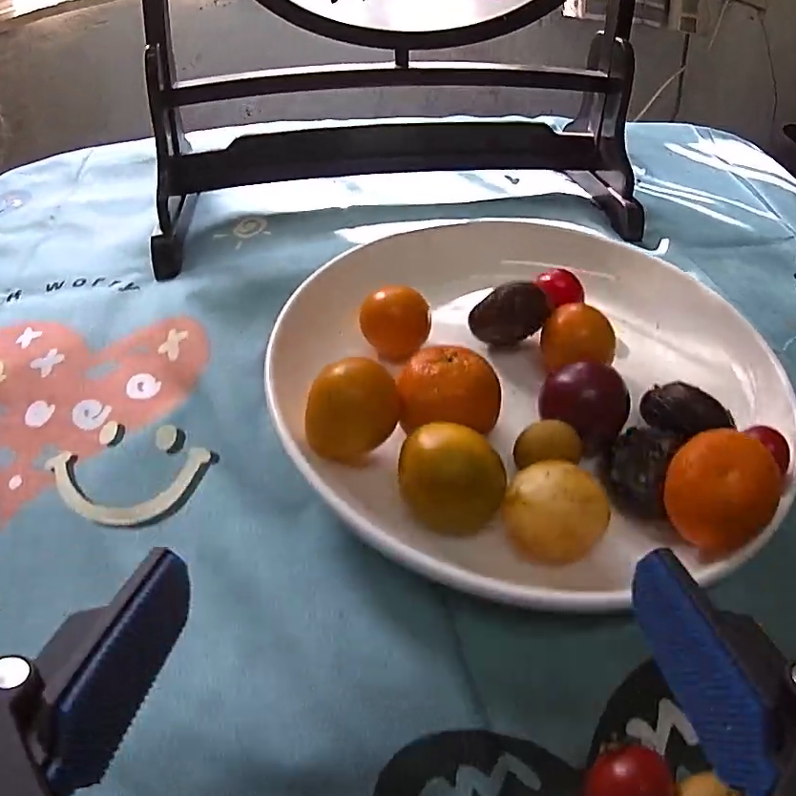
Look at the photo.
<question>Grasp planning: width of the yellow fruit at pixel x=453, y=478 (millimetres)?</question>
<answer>Probably around 39 millimetres.</answer>
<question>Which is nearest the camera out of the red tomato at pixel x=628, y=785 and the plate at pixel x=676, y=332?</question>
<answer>Looks like the red tomato.</answer>
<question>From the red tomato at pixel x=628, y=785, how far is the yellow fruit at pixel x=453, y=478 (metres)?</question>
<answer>About 0.121 metres.</answer>
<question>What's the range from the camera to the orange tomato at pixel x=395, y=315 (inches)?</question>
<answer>Its depth is about 11.0 inches.</answer>
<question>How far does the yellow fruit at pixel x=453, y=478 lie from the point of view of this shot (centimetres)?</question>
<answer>Roughly 20.5 centimetres.</answer>
